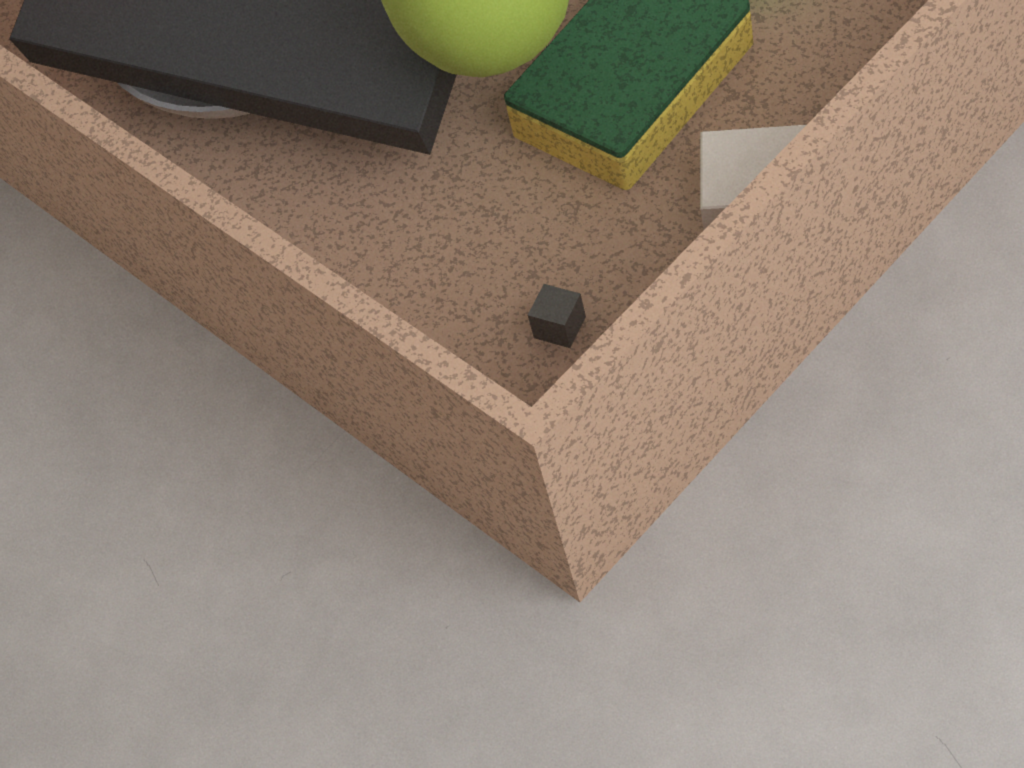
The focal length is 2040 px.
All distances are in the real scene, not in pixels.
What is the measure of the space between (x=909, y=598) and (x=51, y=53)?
0.466 metres

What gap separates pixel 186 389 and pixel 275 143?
14.0 centimetres

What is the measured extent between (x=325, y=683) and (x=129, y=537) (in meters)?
0.117

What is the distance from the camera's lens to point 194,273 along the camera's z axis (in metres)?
0.873

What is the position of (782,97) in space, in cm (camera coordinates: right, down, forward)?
(12.5, -13.2, 94.2)

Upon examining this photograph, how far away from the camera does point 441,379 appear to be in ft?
2.435

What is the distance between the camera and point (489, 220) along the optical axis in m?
0.930

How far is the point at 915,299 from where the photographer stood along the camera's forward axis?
2.861 ft

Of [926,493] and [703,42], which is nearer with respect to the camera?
[926,493]

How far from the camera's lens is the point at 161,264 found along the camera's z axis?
35.47 inches

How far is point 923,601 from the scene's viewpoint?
31.26 inches

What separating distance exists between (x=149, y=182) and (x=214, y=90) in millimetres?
121

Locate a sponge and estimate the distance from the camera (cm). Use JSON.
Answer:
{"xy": [626, 81], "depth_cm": 92.4}

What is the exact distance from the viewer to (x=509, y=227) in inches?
36.47

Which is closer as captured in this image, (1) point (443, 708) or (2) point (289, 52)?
(1) point (443, 708)

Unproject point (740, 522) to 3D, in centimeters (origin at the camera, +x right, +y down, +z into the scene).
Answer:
(9.3, 5.6, 82.6)

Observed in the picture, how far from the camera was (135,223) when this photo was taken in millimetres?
882

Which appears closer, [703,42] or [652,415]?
[652,415]
